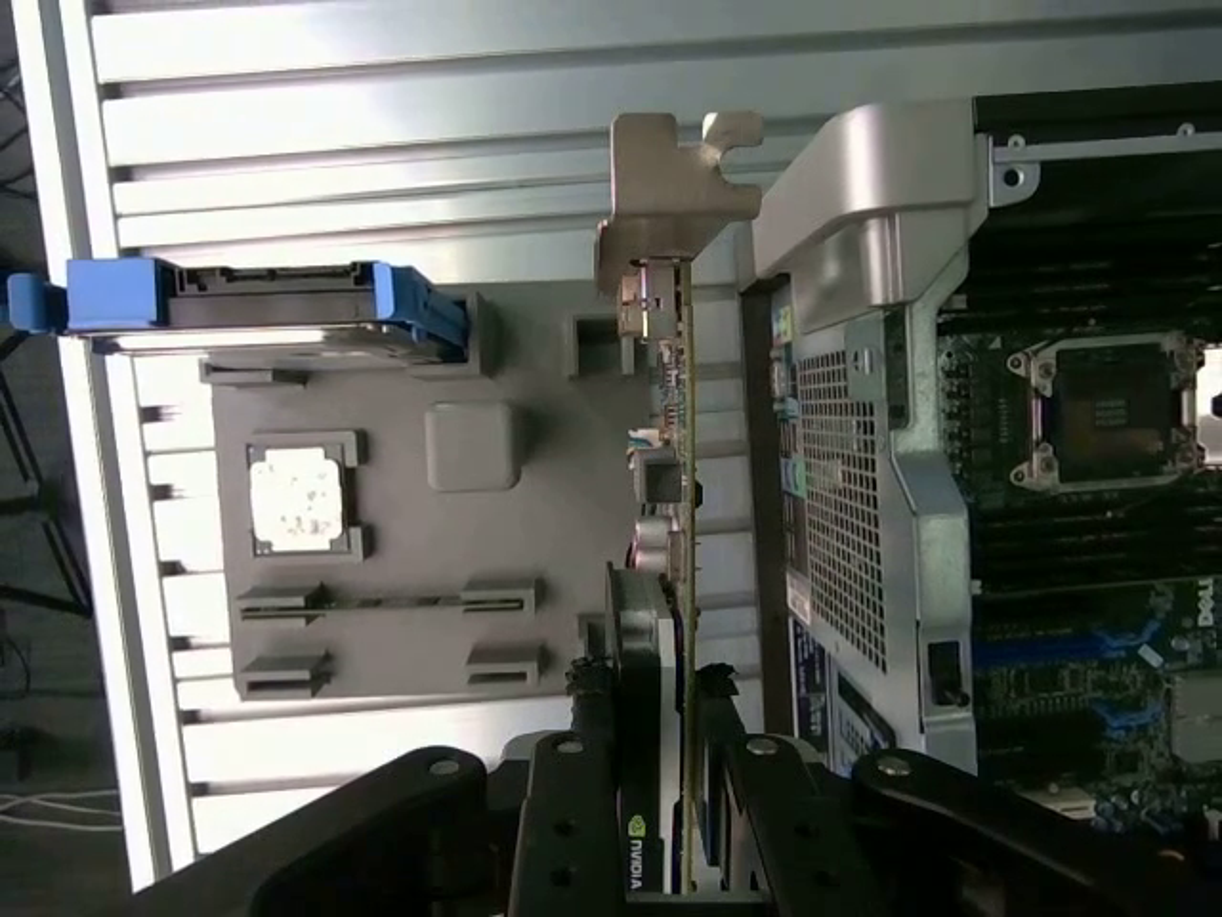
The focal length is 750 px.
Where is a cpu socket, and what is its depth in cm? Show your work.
Position in the image: (1114, 400)
Endpoints: (1030, 417), (1194, 408)
Apparent span = sqrt((1194 - 1030)^2 + (417 - 408)^2) = 164 px
True span: about 8.2 cm
Depth = focal length * true span / apparent span = 750 * 8.2 / 164 = 37.5 cm
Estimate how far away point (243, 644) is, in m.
0.39
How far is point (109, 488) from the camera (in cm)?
38.6
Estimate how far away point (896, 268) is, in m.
0.22
